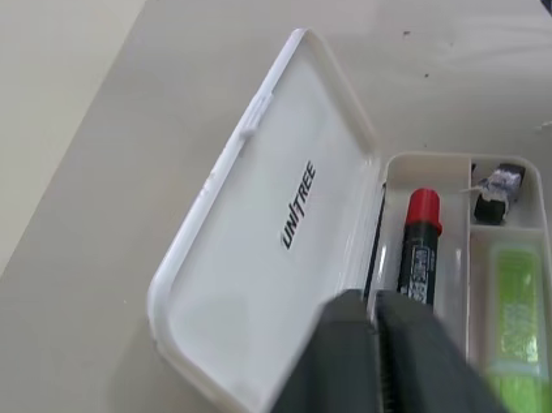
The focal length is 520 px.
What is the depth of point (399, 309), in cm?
8.4
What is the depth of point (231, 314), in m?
0.156
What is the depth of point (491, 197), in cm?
27.6
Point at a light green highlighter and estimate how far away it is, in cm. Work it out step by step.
Location: (517, 357)
Edges: (486, 362), (546, 359)
Size in pixels = √((546 - 486)² + (362 - 359)²) = 60 px
Actual size ≈ 2.5 cm
Distance from the camera = focal length × actual size / size in pixels = 520 × 2.5 / 60 = 21.7 cm
